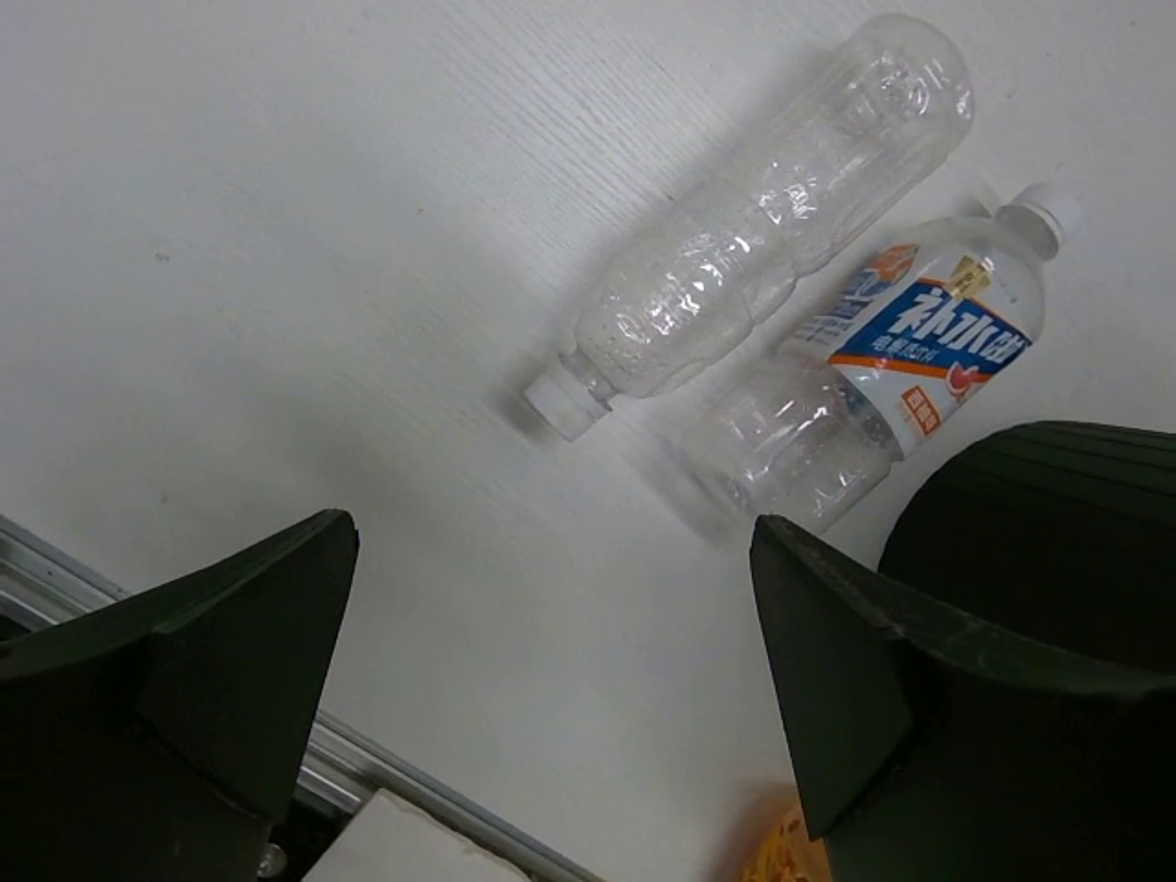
Side to side, the width of the plain bottle at pixel 884,114 is about 5.7 centimeters.
Seen from the camera, the metal strip at pixel 46,588 lies at a depth of 31.8 centimeters.
The longest visible dimension of the plain bottle at pixel 884,114 is 21.0 centimeters.
From the lens, the plain bottle at pixel 884,114 is about 29.3 centimeters away.
